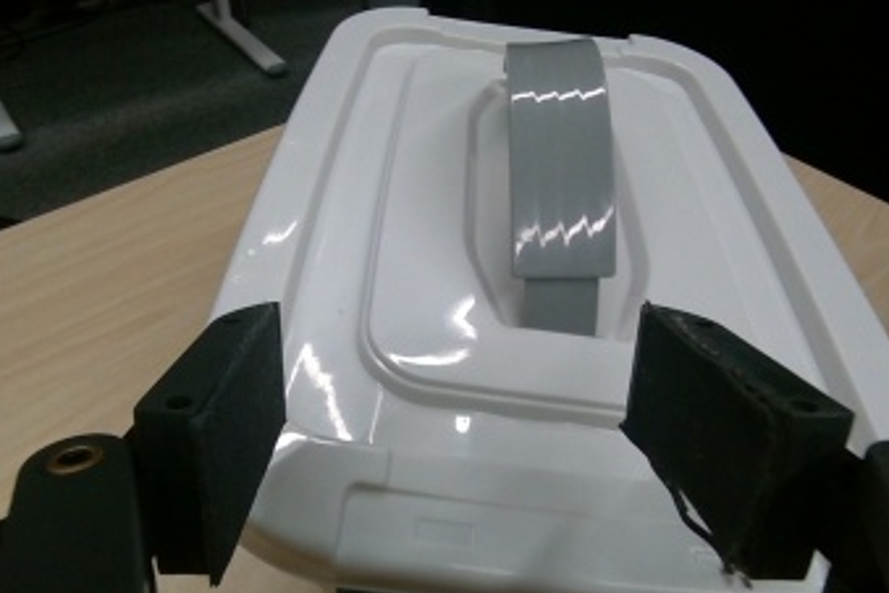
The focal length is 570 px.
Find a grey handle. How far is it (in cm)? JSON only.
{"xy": [559, 158], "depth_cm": 14.2}
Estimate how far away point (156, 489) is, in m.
0.066
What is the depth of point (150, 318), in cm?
30.0
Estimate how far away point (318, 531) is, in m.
0.092
